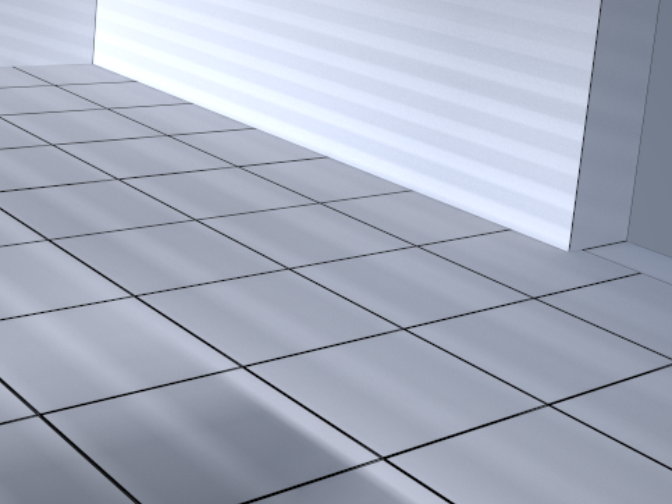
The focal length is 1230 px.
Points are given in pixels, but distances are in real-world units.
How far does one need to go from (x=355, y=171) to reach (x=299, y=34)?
0.80 metres

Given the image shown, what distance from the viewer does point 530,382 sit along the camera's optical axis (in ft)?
11.8

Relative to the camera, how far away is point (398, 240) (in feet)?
15.6

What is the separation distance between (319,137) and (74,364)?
2702mm

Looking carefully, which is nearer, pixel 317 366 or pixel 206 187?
pixel 317 366

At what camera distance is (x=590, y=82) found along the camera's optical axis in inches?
181

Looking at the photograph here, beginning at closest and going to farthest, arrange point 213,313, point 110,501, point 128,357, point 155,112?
1. point 110,501
2. point 128,357
3. point 213,313
4. point 155,112

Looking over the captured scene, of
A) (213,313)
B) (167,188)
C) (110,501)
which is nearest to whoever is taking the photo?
(110,501)

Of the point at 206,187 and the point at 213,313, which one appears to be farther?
the point at 206,187

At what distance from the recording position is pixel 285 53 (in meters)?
6.06

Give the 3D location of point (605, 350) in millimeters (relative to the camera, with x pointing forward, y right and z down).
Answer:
(3869, 841, 301)

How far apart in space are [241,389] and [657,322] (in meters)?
1.53

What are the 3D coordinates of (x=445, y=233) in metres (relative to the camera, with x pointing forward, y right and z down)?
(4.89, 0.44, -0.08)

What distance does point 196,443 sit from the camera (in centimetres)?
308

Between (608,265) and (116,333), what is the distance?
1.96 m

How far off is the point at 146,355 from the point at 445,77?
2189mm

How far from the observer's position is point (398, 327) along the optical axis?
12.8ft

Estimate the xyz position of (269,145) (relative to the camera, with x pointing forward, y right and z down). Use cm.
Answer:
(601, -33, -52)

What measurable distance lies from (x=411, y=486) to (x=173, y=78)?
437 centimetres

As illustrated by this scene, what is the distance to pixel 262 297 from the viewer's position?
159 inches

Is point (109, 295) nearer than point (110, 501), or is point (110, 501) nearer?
point (110, 501)

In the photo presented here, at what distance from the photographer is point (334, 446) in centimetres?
312

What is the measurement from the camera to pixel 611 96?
15.4 feet
